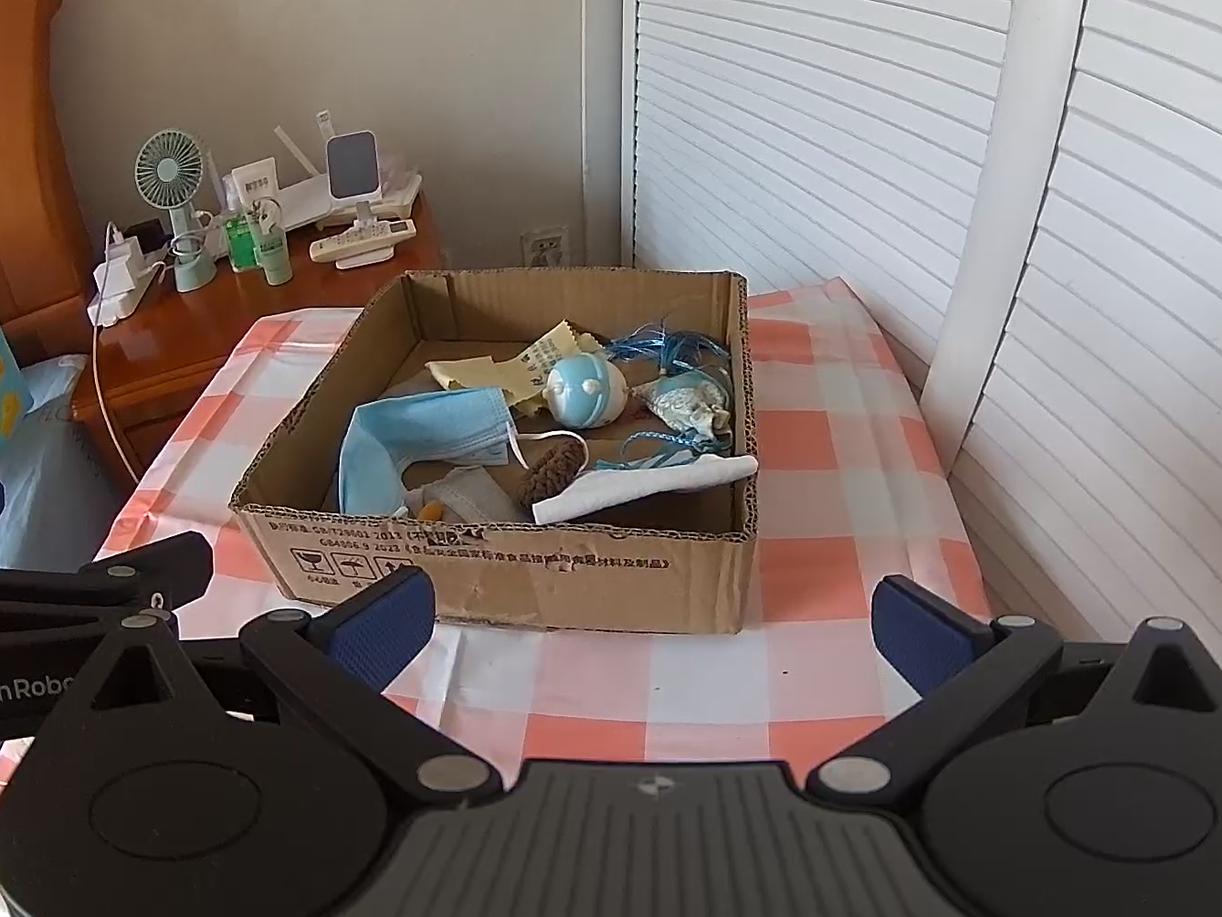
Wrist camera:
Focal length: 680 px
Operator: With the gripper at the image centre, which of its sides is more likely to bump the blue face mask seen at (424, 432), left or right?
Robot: left
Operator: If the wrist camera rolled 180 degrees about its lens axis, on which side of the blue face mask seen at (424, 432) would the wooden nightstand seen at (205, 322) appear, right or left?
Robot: right
